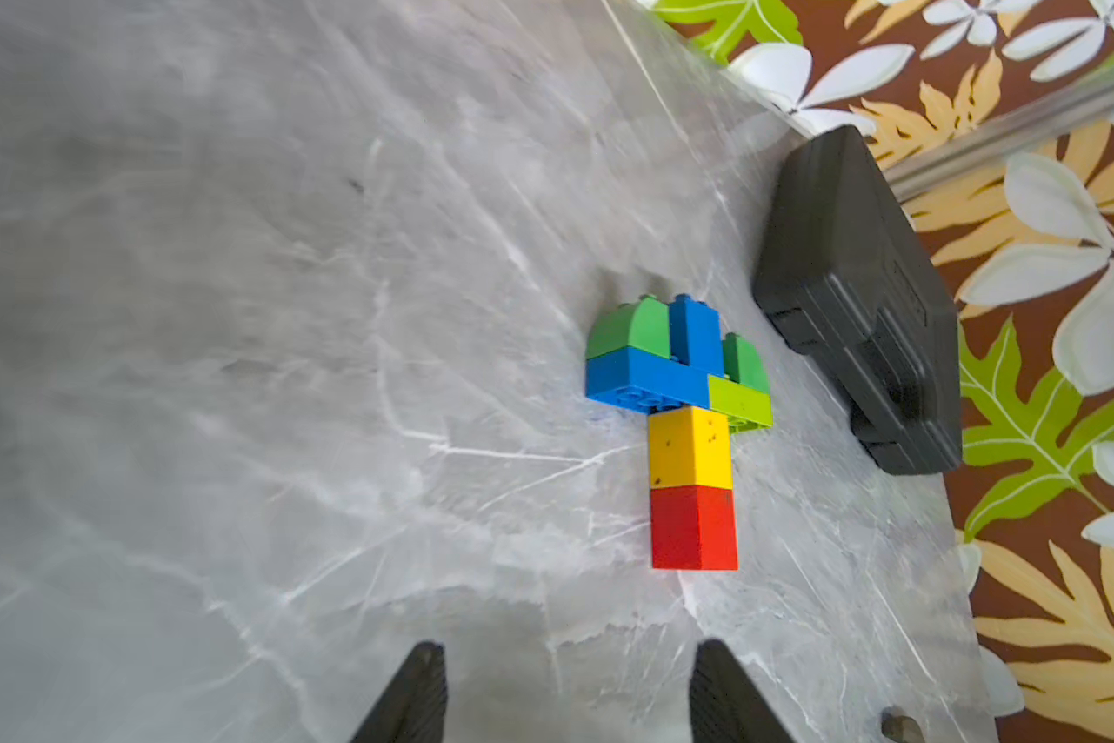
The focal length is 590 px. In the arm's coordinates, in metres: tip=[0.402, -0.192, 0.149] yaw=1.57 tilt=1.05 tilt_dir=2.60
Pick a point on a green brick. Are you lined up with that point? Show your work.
Green brick: pixel (637, 324)
Where the gripper would land if it went straight down: (288, 638)
Offset right in the image ≈ 0.136 m
Offset up in the image ≈ 0.129 m
Image right, in the arm's axes = (cos(yaw), sin(yaw)) = (cos(1.57), sin(1.57)) = (0.001, 1.000)
Image up, in the arm's axes = (-sin(yaw), cos(yaw)) = (-1.000, 0.001)
Move = offset right × image right + offset up × image up = 0.136 × (0.001, 1.000) + 0.129 × (-1.000, 0.001) = (-0.129, 0.136) m
Target = tip + move = (0.402, -0.192) + (-0.129, 0.136) = (0.273, -0.056) m
Length of the move = √((-0.129)² + 0.136²) = 0.187 m
Lined up (within 0.02 m)? 0.187 ≥ 0.02, so no
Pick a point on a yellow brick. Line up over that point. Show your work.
Yellow brick: pixel (690, 455)
Where the gripper would land if it went straight down: (288, 638)
Offset right in the image ≈ 0.178 m
Offset up in the image ≈ 0.073 m
Image right, in the arm's axes = (cos(yaw), sin(yaw)) = (cos(1.57), sin(1.57)) = (0.001, 1.000)
Image up, in the arm's axes = (-sin(yaw), cos(yaw)) = (-1.000, 0.001)
Move = offset right × image right + offset up × image up = 0.178 × (0.001, 1.000) + 0.073 × (-1.000, 0.001) = (-0.073, 0.178) m
Target = tip + move = (0.402, -0.192) + (-0.073, 0.178) = (0.329, -0.014) m
Length of the move = √((-0.073)² + 0.178²) = 0.192 m
Lined up already (within 0.02 m)? 0.192 ≥ 0.02, so no
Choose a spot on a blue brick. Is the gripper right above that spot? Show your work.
Blue brick: pixel (696, 321)
Where the gripper would land if it went straight down: (288, 638)
Offset right in the image ≈ 0.184 m
Offset up in the image ≈ 0.144 m
Image right, in the arm's axes = (cos(yaw), sin(yaw)) = (cos(1.57), sin(1.57)) = (0.001, 1.000)
Image up, in the arm's axes = (-sin(yaw), cos(yaw)) = (-1.000, 0.001)
Move = offset right × image right + offset up × image up = 0.184 × (0.001, 1.000) + 0.144 × (-1.000, 0.001) = (-0.144, 0.184) m
Target = tip + move = (0.402, -0.192) + (-0.144, 0.184) = (0.258, -0.008) m
Length of the move = √((-0.144)² + 0.184²) = 0.234 m
Lined up (within 0.02 m)? 0.234 ≥ 0.02, so no
